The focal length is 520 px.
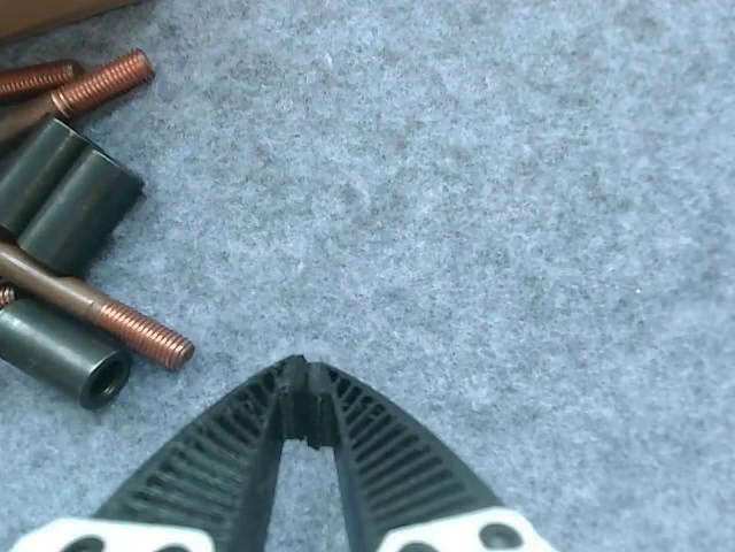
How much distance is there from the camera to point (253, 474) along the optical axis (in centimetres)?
9.0

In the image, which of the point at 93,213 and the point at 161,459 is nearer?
the point at 161,459

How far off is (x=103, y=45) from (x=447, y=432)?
0.159m

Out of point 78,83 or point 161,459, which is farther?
point 78,83

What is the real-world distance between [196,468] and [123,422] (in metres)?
0.070

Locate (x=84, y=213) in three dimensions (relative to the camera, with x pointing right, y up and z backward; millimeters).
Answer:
(-80, 17, -143)

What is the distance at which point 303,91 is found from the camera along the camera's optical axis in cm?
15.6

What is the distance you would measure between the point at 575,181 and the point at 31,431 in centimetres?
17.0

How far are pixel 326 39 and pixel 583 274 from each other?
10.2cm

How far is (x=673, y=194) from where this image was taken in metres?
0.139

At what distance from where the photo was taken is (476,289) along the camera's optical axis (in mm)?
142

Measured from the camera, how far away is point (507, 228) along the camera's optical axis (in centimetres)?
14.3

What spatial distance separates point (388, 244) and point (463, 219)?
2.2 centimetres

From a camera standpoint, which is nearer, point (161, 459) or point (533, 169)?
point (161, 459)

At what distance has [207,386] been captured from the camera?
0.480ft

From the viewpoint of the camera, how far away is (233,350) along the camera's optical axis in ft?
0.483

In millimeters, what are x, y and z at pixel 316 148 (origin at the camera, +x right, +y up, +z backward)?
(-18, 38, -153)

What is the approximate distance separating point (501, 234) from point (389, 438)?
69 mm

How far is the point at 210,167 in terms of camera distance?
0.157m

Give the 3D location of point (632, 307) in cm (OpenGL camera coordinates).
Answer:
(6.7, -0.8, -13.6)

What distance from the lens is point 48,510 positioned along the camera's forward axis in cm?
14.7
